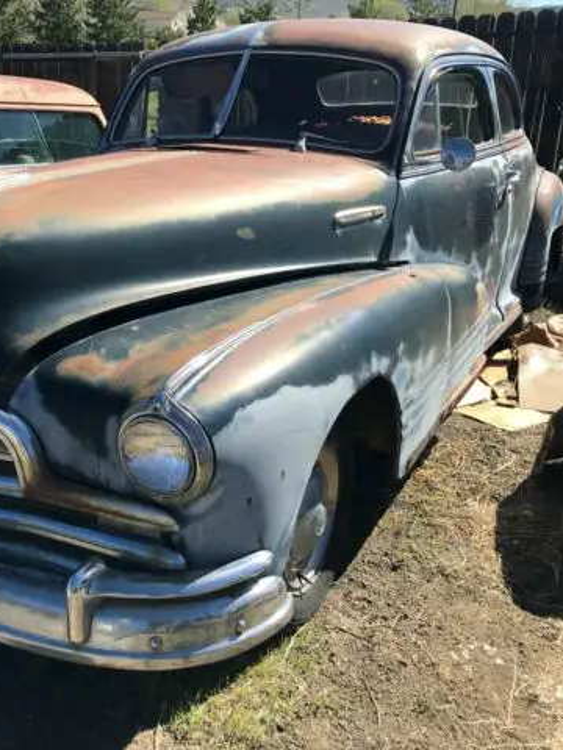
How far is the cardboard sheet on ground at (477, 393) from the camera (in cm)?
466.0
